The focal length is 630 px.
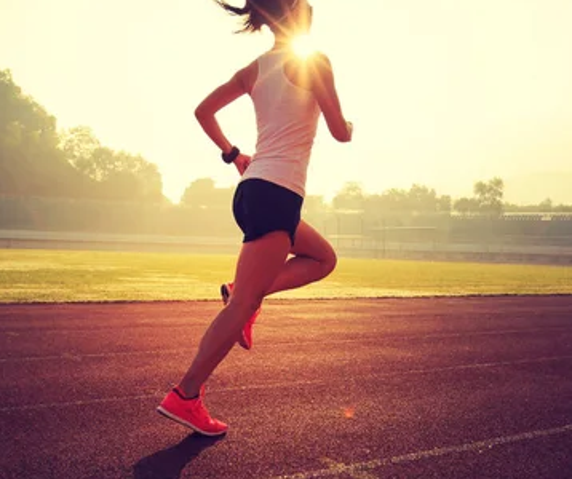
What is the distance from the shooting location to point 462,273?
27.7m

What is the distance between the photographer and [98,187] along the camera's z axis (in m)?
75.5

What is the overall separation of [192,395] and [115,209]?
57070 millimetres

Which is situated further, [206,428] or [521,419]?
[521,419]

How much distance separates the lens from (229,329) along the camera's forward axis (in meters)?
3.22

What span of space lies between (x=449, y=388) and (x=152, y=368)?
2372mm

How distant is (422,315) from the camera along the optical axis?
1025 cm

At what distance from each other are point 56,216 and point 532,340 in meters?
51.4

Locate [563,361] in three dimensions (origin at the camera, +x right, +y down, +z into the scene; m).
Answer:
(2.71, 1.21, 6.51)

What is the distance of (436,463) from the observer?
10.5 ft

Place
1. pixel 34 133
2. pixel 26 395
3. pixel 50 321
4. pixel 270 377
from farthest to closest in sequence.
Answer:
pixel 34 133 → pixel 50 321 → pixel 270 377 → pixel 26 395

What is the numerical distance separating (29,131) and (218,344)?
8062 centimetres

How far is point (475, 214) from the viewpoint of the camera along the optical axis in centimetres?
8153

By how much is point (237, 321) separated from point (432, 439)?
4.32 feet

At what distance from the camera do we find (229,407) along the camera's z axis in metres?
4.04

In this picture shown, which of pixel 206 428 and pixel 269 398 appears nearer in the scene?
pixel 206 428

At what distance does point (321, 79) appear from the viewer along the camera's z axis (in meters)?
3.29

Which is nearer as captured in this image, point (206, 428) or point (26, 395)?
point (206, 428)

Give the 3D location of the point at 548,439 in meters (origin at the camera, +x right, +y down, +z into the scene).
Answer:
(1.48, 1.14, 3.73)

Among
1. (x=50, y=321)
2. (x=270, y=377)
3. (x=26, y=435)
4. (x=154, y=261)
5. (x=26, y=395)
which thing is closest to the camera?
(x=26, y=435)

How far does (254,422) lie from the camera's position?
3.73m

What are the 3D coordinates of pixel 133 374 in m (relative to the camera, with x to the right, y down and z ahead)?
(-1.21, 1.07, 4.91)

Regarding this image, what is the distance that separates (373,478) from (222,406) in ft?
4.59
